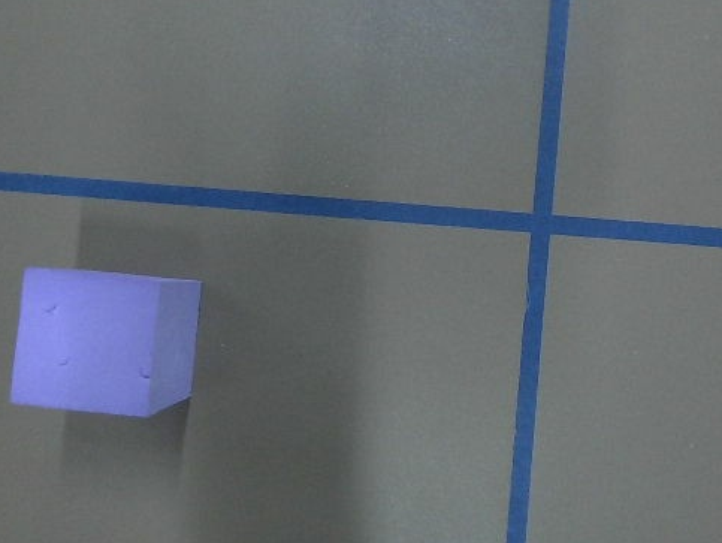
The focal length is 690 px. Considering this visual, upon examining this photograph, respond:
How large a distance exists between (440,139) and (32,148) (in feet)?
0.705

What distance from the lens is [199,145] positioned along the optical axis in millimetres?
367

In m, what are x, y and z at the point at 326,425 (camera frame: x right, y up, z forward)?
(-0.018, -0.080, 0.358)

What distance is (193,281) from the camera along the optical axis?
35.1 centimetres

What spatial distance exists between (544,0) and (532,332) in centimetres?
17.3

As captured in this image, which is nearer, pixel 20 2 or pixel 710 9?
pixel 710 9

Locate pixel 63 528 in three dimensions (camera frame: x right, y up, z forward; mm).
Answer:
(-154, -134, 368)

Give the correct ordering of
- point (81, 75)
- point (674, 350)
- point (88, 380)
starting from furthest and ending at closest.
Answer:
1. point (81, 75)
2. point (674, 350)
3. point (88, 380)

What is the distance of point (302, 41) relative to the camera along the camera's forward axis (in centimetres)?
36.4

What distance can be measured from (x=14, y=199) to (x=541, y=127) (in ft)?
0.916

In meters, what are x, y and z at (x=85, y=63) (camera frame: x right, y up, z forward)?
(-0.145, 0.110, 0.372)

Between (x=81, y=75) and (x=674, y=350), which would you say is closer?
(x=674, y=350)

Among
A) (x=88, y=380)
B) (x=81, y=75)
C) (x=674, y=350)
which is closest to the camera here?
(x=88, y=380)

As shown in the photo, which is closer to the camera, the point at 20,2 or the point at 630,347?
the point at 630,347

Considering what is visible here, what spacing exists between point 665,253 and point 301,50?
217 millimetres

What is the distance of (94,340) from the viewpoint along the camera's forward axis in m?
0.307

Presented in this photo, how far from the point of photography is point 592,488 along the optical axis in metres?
0.347

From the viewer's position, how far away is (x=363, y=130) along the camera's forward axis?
36.0 cm

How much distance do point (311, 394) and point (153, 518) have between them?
104mm

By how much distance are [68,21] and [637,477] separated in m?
0.381

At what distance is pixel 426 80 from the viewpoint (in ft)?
1.175

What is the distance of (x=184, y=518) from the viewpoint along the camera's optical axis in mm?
363

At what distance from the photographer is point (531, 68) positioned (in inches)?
13.93
